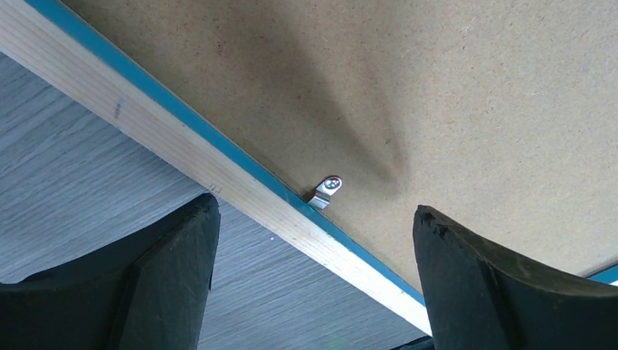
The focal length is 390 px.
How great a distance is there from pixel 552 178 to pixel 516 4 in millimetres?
89

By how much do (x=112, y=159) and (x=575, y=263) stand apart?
25.7 cm

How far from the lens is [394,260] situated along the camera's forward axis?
0.200m

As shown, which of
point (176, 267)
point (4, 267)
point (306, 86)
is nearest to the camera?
point (176, 267)

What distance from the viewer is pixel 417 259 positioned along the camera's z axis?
14.3 centimetres

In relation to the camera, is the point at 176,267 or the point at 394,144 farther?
the point at 394,144

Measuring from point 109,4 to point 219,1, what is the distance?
28 millimetres

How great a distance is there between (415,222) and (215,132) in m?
0.079

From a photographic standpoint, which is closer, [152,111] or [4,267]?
[152,111]

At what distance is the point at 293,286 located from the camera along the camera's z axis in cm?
21.8

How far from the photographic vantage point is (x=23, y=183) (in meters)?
0.141

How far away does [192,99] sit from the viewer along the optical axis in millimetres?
126

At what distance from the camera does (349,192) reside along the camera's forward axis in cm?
16.0

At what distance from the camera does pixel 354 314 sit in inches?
9.98

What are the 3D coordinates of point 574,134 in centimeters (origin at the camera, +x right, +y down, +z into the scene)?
(10.7, -1.6, 15.1)

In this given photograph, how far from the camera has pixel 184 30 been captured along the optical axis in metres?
0.110

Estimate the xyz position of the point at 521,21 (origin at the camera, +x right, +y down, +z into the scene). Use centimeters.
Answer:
(6.7, -4.9, 11.8)

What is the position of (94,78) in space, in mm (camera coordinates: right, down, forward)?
(-57, -26, 105)

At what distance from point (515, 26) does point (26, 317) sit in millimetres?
139

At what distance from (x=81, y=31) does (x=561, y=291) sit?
4.79 inches

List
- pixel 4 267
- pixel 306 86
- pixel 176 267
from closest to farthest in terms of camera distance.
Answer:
pixel 176 267 < pixel 306 86 < pixel 4 267

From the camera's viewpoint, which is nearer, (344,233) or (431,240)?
(431,240)

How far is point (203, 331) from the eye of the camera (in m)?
0.238
